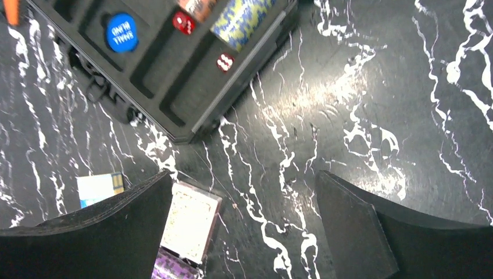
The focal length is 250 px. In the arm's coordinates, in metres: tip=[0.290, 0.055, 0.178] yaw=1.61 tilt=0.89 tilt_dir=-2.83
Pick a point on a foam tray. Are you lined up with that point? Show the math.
Foam tray: pixel (165, 77)
Where the gripper would land if lowered vertically: (286, 153)
Offset right in the image ~ -0.143 m
Offset up in the image ~ 0.095 m
Image right, in the arm's axes = (cos(yaw), sin(yaw)) = (cos(1.61), sin(1.61)) = (-0.039, 0.999)
Image up, in the arm's axes = (-sin(yaw), cos(yaw)) = (-0.999, -0.039)
Move = offset right * image right + offset up * image up = -0.143 * (-0.039, 0.999) + 0.095 * (-0.999, -0.039) = (-0.089, -0.147) m
Goal = tip + move = (0.290, 0.055) + (-0.089, -0.147) = (0.201, -0.092) m
Distance to move = sqrt((-0.089)**2 + (-0.147)**2) = 0.172 m
Lined up (within 0.02 m)? 0.172 >= 0.02, so no
